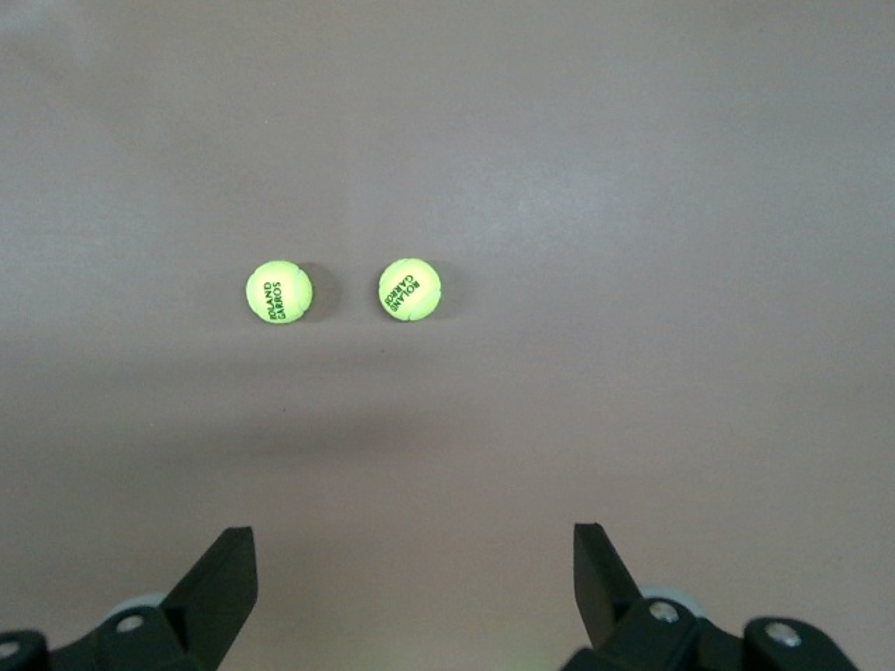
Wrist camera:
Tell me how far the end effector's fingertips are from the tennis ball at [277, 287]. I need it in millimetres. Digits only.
449
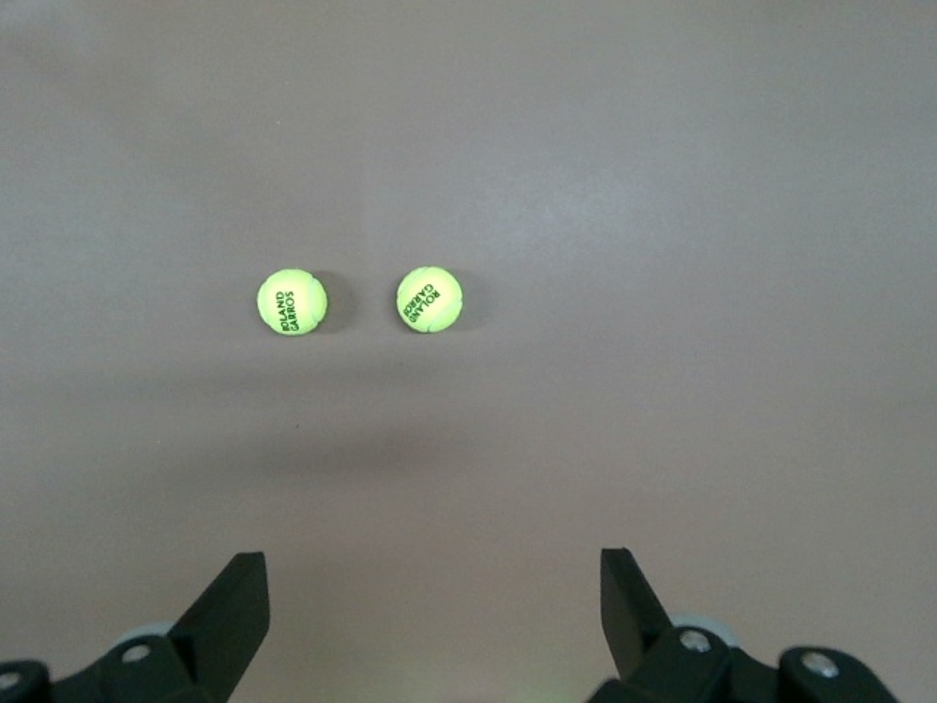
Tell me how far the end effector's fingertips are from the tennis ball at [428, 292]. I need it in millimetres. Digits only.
420
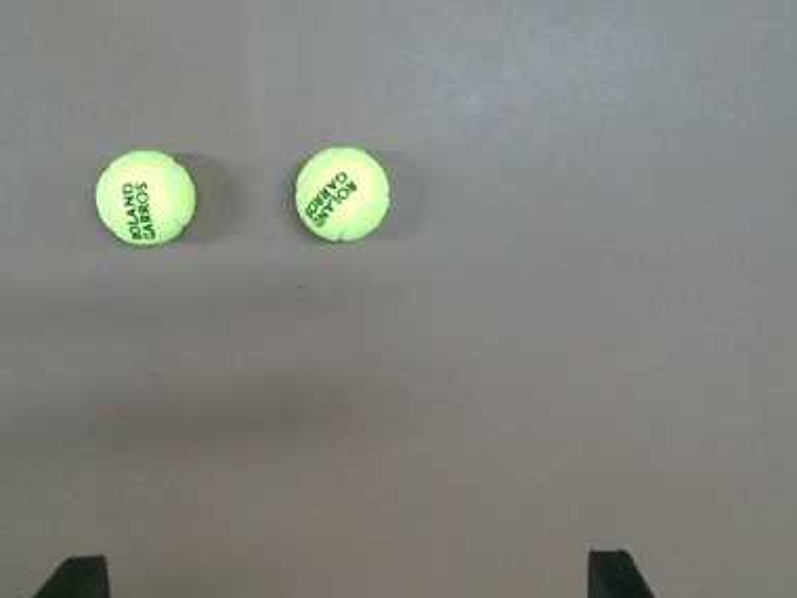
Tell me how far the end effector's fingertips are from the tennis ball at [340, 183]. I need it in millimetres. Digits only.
420
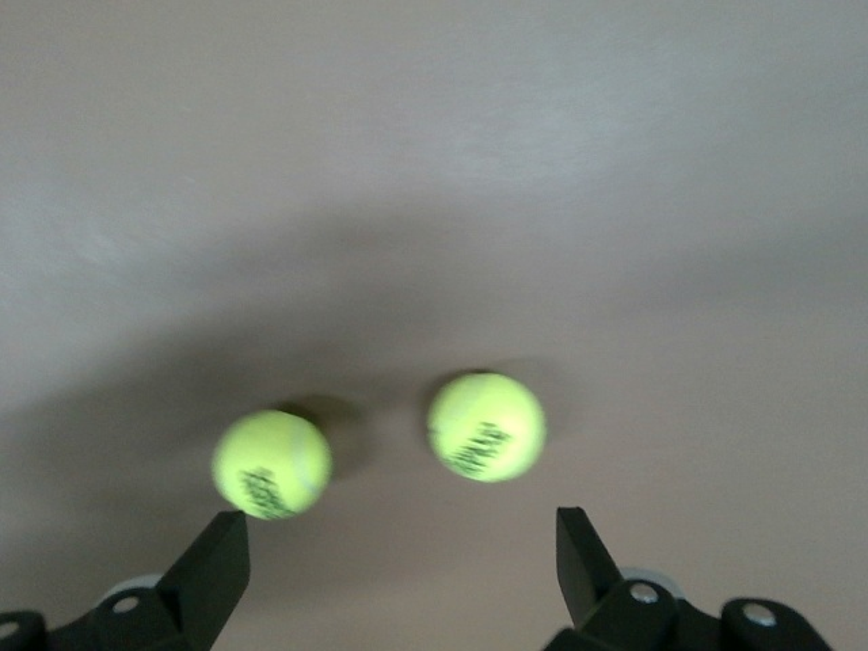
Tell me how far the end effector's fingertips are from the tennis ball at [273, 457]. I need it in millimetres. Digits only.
179
